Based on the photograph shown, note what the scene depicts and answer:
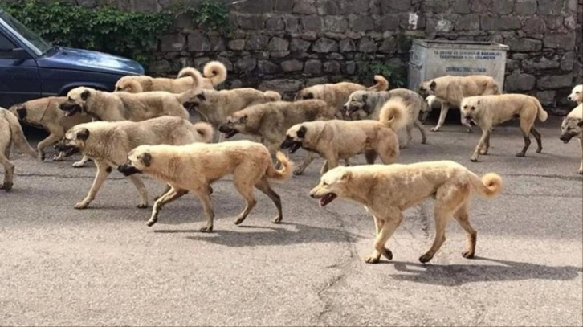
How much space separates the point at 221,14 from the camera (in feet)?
45.9

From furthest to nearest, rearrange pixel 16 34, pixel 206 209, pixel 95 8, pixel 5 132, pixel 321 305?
pixel 95 8
pixel 16 34
pixel 5 132
pixel 206 209
pixel 321 305

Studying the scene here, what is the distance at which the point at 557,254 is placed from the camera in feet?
24.1

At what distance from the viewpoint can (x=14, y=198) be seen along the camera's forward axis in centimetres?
873

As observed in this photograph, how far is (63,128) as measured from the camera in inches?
404

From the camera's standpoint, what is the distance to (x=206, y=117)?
431 inches

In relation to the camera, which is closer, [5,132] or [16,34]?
[5,132]

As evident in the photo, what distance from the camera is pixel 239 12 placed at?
14.3 meters

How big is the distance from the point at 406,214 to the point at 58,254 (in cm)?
382

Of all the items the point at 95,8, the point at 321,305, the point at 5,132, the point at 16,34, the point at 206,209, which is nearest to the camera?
the point at 321,305

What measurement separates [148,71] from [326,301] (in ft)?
29.2

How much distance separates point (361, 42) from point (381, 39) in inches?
15.9

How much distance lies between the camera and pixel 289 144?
8.91 metres

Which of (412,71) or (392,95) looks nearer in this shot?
(392,95)

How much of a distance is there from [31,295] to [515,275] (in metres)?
4.16

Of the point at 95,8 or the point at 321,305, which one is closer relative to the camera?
the point at 321,305

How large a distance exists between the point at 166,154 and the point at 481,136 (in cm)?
673

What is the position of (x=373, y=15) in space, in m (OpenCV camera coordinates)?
(1.59, -2.89, 14.66)

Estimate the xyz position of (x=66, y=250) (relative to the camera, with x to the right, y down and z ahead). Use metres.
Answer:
(-2.11, 0.81, 7.04)

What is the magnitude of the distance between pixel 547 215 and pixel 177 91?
219 inches

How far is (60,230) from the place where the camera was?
7.60 m

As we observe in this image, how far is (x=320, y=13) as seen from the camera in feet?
47.5

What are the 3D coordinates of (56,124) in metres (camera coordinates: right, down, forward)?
(-3.19, -0.52, 10.20)
